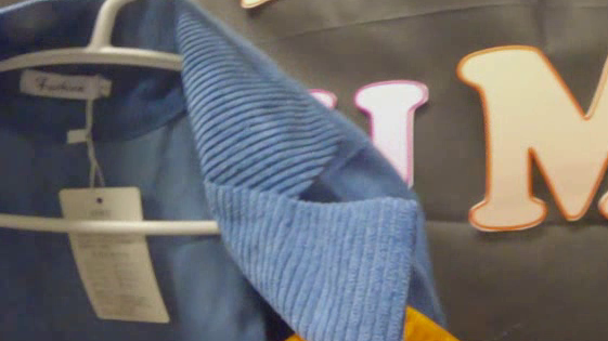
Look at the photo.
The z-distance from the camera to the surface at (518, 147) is 423 mm.
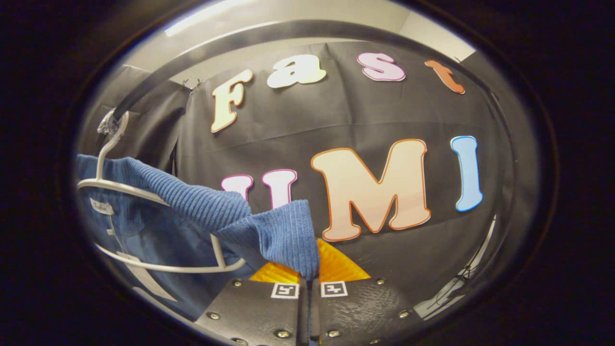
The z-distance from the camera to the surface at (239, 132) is 544 mm.
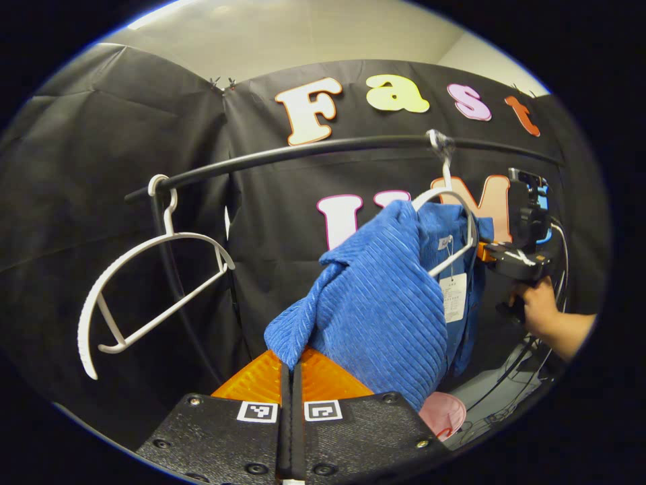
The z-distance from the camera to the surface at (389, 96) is 577 mm.
